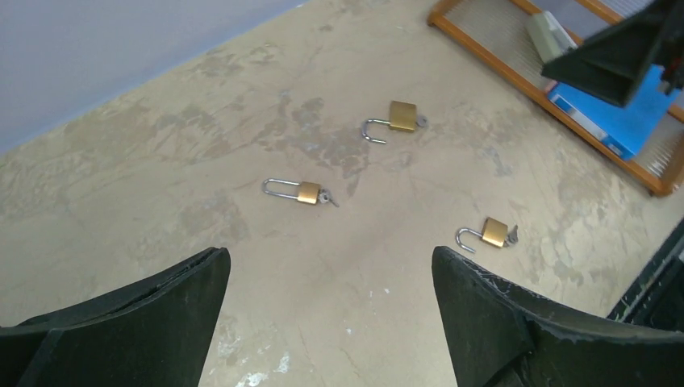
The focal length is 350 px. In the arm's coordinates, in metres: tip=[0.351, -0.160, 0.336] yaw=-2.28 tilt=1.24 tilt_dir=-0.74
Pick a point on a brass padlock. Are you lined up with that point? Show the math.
Brass padlock: at (494, 234)
Where the gripper would land if it went straight down: (315, 316)
Error right in the picture ≈ 0.253 m
Error up in the picture ≈ 0.115 m
Picture right, in the arm's axes = (cos(yaw), sin(yaw)) = (cos(-2.28), sin(-2.28)) = (-0.651, -0.759)
Picture up, in the arm's axes = (-sin(yaw), cos(yaw)) = (0.759, -0.651)
Move = error right × picture right + error up × picture up = 0.253 × (-0.651, -0.759) + 0.115 × (0.759, -0.651) = (-0.077, -0.267) m
New position = tip + move = (0.351, -0.160) + (-0.077, -0.267) = (0.274, -0.427) m
Length of the move = √((-0.077)² + (-0.267)²) = 0.278 m
Lined up (within 0.02 m)? 0.278 ≥ 0.02, so no
